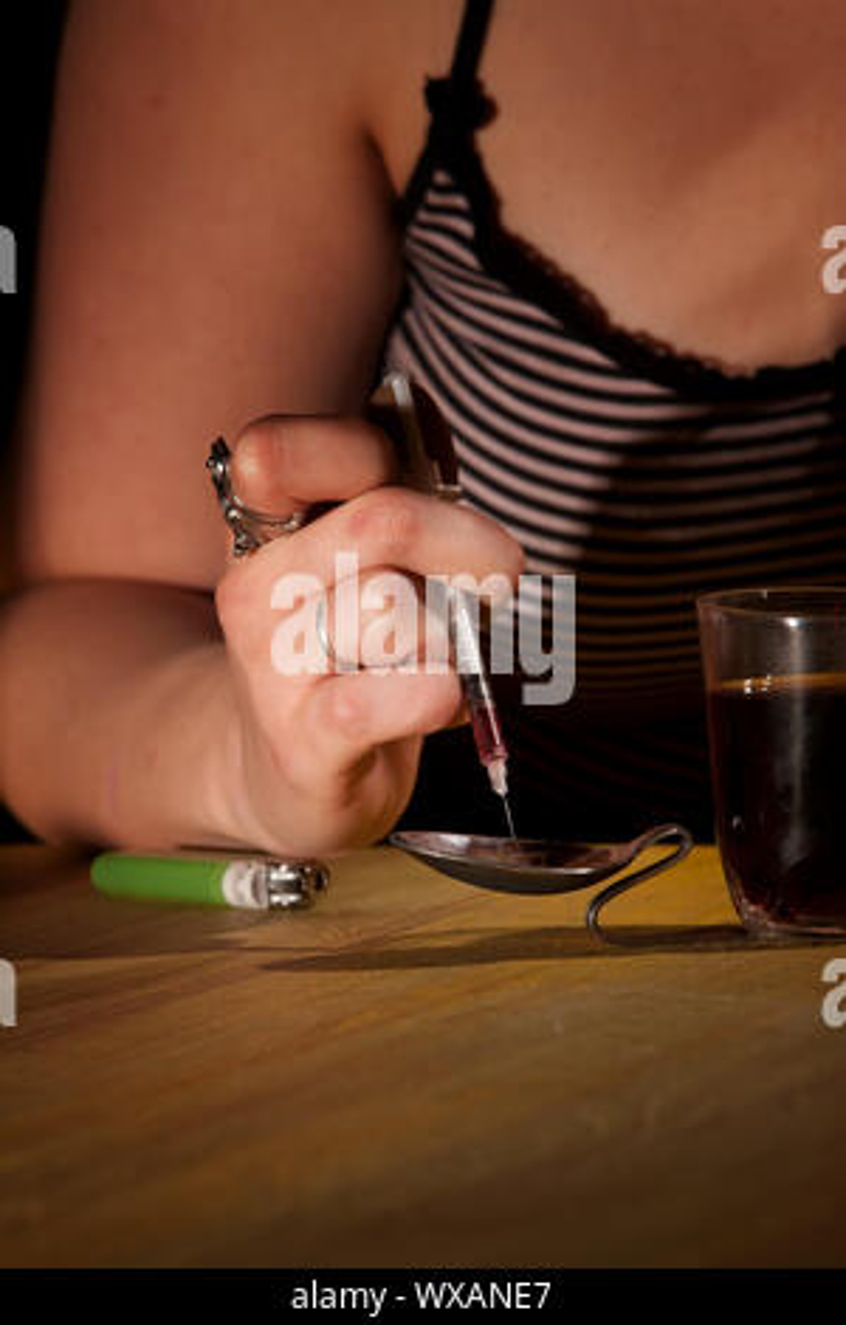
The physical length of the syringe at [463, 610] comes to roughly twelve centimetres.
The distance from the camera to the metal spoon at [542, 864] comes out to sixty centimetres.
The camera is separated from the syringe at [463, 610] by sixty-two centimetres.
